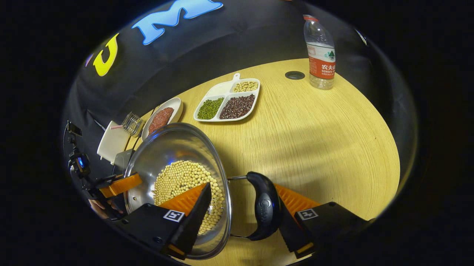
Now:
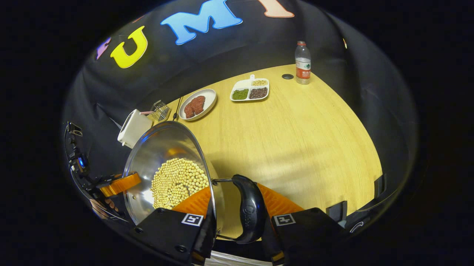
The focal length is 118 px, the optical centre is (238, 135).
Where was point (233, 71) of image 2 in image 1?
[215, 71]
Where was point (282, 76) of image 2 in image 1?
[286, 74]
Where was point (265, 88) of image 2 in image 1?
[251, 97]
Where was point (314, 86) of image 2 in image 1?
[340, 93]
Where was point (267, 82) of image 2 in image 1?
[257, 86]
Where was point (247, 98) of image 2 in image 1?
[215, 117]
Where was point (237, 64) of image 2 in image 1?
[220, 59]
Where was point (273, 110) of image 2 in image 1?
[258, 147]
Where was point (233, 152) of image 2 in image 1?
hidden
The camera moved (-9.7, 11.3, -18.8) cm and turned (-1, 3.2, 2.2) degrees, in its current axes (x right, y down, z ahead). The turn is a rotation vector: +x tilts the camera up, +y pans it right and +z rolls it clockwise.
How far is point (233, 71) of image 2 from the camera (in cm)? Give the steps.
Same point in image 1: (215, 71)
Lens distortion: too large to triangulate
Depth ≈ 57.9 cm
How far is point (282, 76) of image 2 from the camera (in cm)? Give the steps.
Same point in image 1: (286, 74)
Lens distortion: too large to triangulate
Depth ≈ 46.7 cm
